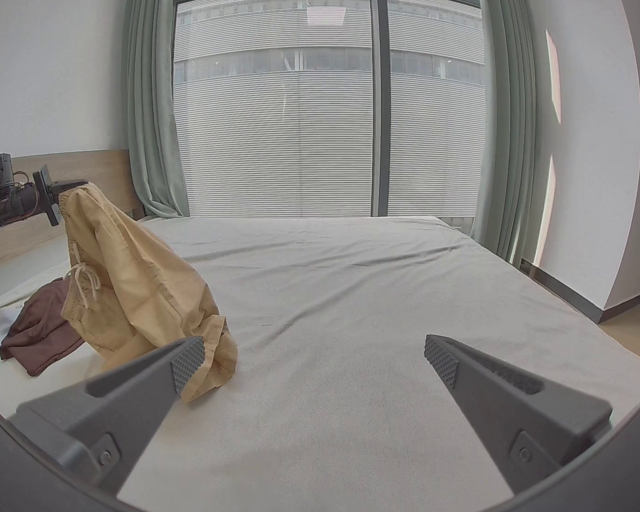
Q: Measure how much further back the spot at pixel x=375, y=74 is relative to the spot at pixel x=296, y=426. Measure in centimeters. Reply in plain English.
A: The spot at pixel x=375, y=74 is 86.2 cm farther back.
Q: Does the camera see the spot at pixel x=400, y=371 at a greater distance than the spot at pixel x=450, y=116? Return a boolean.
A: false
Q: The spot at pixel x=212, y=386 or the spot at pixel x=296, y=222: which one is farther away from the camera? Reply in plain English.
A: The spot at pixel x=296, y=222 is the more distant one.
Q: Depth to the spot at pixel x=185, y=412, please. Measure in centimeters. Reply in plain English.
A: Roughly 33.9 cm from the viewpoint.
